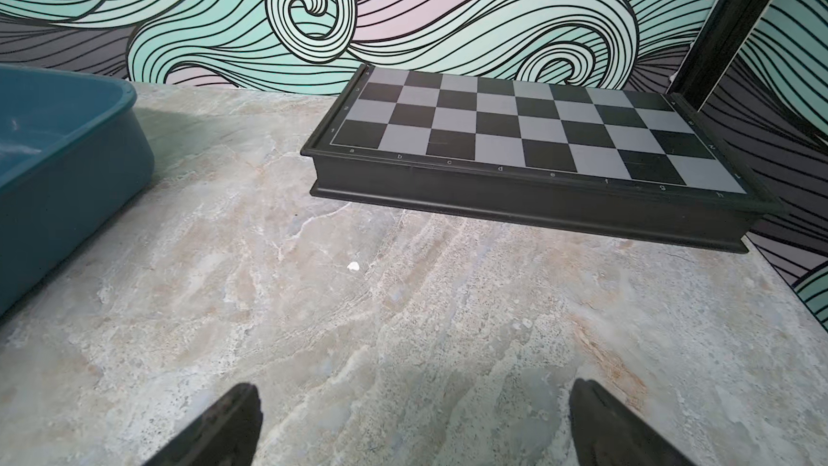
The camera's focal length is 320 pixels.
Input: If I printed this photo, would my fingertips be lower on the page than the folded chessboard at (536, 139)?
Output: Yes.
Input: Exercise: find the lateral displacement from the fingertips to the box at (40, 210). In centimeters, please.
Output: About 22.1 centimeters to the left, I think.
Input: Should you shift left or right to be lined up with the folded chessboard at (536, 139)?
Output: Right.
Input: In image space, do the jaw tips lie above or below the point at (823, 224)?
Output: The jaw tips appear below the point at (823, 224) in the frame.
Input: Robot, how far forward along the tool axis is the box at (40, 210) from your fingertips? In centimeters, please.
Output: I'd say 10.9 centimeters.
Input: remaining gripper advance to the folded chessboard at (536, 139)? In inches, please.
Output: Approx. 8.5 inches.
